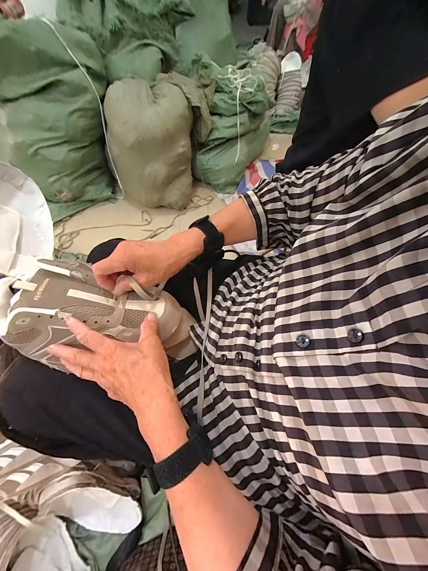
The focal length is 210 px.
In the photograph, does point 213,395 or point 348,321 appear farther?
point 213,395

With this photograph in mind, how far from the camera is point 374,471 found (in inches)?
5.28

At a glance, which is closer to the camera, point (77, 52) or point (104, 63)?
point (77, 52)

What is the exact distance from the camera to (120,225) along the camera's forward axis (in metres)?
1.110

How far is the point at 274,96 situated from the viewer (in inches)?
51.41

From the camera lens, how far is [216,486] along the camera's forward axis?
0.191 meters

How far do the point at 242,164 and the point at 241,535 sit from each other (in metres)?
1.278

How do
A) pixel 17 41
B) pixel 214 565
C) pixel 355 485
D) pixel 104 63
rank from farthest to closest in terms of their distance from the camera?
pixel 104 63 → pixel 17 41 → pixel 214 565 → pixel 355 485

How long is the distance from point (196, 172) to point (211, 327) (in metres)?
1.050

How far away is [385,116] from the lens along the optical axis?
37.2 centimetres

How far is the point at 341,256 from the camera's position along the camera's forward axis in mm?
197

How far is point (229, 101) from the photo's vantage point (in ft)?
3.110

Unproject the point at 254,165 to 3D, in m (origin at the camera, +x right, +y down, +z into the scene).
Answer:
(0.229, -0.678, 1.189)

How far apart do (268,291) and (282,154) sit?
4.569 ft

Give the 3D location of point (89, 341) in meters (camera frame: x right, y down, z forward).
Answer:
(-0.146, 0.066, 0.248)

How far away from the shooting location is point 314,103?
0.576 metres

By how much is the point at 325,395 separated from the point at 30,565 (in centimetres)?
74.4

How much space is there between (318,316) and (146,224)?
3.518 feet

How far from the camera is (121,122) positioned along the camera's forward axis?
903mm

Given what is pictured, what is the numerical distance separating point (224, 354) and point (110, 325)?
16.3 cm

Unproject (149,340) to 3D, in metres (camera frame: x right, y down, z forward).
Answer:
(-0.079, 0.068, 0.258)

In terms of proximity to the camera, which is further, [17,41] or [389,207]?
[17,41]

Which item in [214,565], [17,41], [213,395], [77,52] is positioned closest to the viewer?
[214,565]
